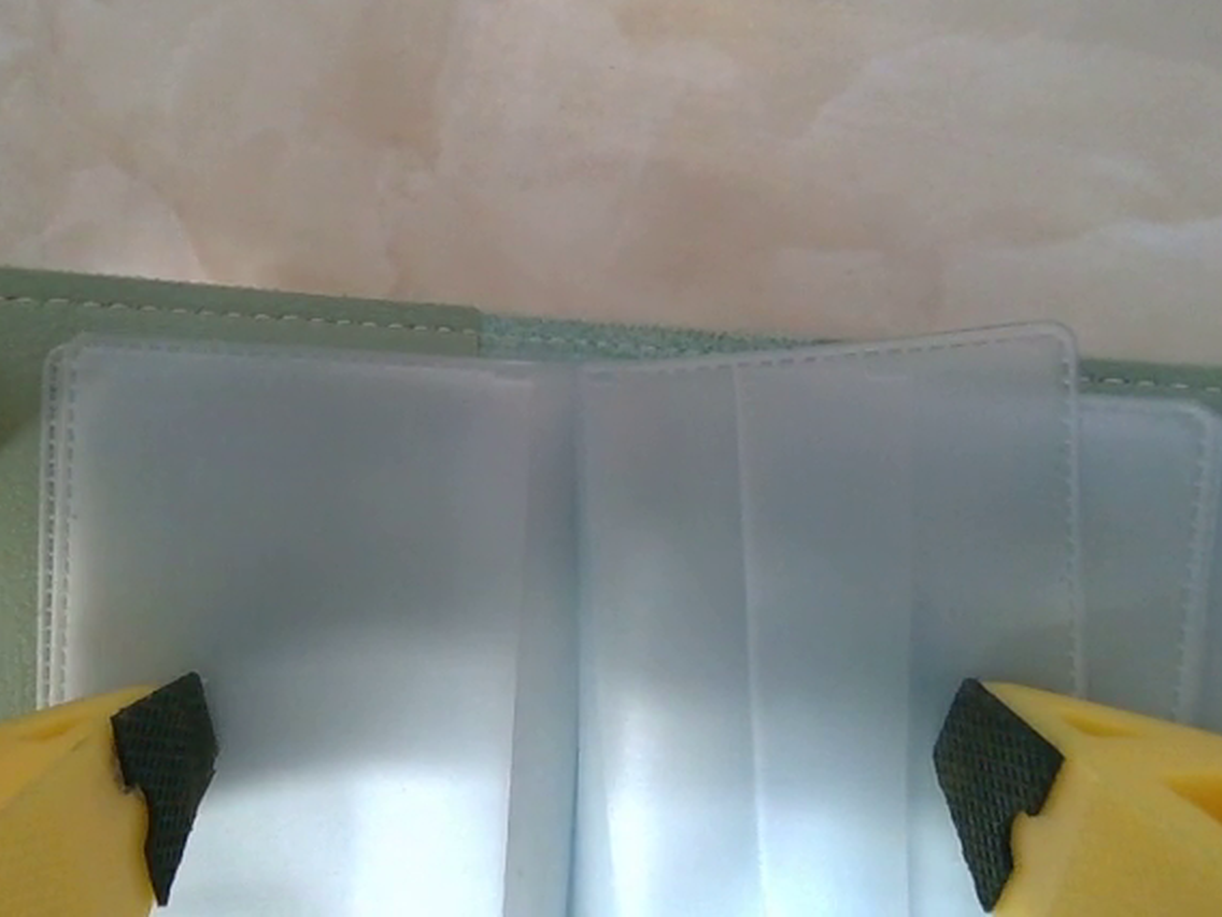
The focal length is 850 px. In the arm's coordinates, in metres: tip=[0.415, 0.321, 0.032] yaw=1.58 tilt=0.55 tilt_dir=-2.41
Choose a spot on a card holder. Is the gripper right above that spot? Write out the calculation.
Card holder: pixel (1152, 453)
Going straight down, the gripper lands at: (596, 703)
Error right in the picture: about 0.058 m
Error up in the picture: about 0.031 m
Picture right, in the arm's axes = (cos(yaw), sin(yaw)) = (cos(1.58), sin(1.58)) = (-0.009, 1.000)
Picture up, in the arm's axes = (-sin(yaw), cos(yaw)) = (-1.000, -0.009)
Move = error right * picture right + error up * picture up = 0.058 * (-0.009, 1.000) + 0.031 * (-1.000, -0.009) = (-0.032, 0.058) m
New position = tip + move = (0.415, 0.321) + (-0.032, 0.058) = (0.383, 0.379) m
Length of the move = sqrt((-0.032)^2 + 0.058^2) = 0.066 m
Lined up (within 0.02 m)? 0.066 >= 0.02, so no
